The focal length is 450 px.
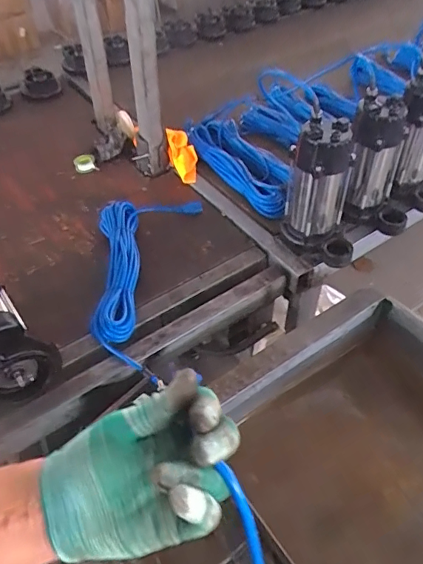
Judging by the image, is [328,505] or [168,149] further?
[168,149]

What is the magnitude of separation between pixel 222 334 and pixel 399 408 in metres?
0.340

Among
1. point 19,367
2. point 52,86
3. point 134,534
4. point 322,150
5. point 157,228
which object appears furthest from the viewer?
point 52,86

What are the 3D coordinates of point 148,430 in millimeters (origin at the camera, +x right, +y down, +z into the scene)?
(-45, 104, 320)

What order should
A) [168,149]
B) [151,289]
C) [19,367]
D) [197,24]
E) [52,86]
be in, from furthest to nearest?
[197,24] → [52,86] → [168,149] → [151,289] → [19,367]

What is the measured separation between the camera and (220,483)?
1.001ft

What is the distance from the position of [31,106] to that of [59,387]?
1047mm

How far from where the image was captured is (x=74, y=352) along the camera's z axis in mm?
770

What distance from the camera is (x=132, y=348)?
75.8 cm

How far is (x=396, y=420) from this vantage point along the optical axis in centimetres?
79.8

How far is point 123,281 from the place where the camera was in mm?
822

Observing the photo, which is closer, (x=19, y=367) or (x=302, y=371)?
(x=19, y=367)

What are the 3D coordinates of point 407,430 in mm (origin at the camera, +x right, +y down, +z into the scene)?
(338, 256, 785)

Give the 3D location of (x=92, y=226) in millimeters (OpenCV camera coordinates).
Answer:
(-276, -129, 1048)

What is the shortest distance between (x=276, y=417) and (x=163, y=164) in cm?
64.4

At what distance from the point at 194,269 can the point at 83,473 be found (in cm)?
59.4

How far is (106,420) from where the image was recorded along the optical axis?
32.4 cm

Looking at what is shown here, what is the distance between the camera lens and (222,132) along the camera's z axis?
1.078 metres

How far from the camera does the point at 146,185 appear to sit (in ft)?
3.509

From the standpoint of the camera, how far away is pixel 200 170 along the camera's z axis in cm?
106.1

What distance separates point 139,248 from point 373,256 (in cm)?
124.3

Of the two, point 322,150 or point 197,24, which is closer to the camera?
point 322,150

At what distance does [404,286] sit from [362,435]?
1.233 meters
